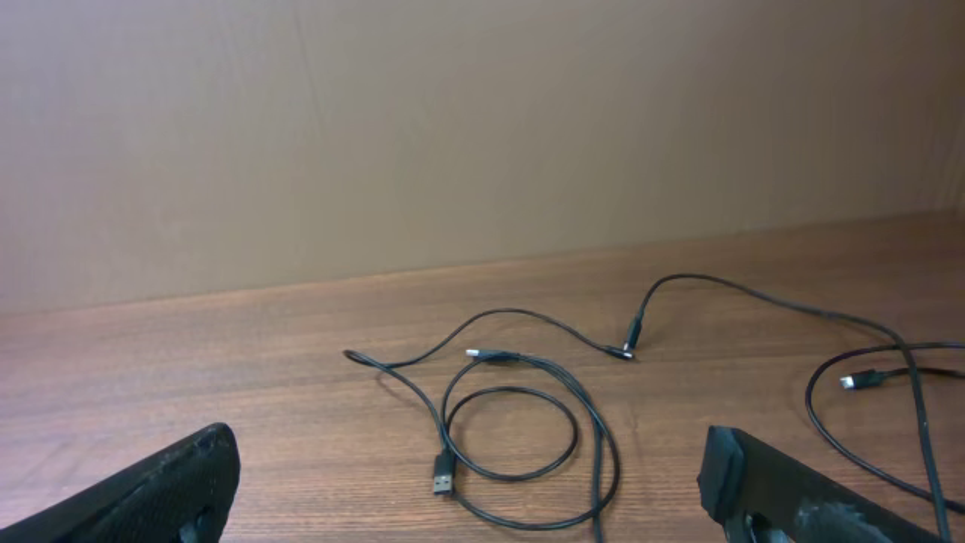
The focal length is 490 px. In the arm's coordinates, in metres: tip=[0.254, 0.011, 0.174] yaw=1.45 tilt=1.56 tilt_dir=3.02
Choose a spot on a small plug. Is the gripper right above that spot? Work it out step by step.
Small plug: at (444, 472)
Going straight down, the gripper lands: below the picture
Offset right in the picture ≈ -0.049 m
Offset up in the picture ≈ 0.162 m
Picture right, in the arm's axes = (cos(yaw), sin(yaw)) = (cos(1.45), sin(1.45)) = (0.121, 0.993)
Picture up, in the arm's axes = (-sin(yaw), cos(yaw)) = (-0.993, 0.121)
Move = offset right × picture right + offset up × picture up = -0.049 × (0.121, 0.993) + 0.162 × (-0.993, 0.121) = (-0.167, -0.029) m
Goal = tip + move = (0.254, 0.011) + (-0.167, -0.029) = (0.087, -0.018) m
Distance to move = √((-0.167)² + (-0.029)²) = 0.169 m
Lined up (within 0.02 m)? 0.169 ≥ 0.02, so no
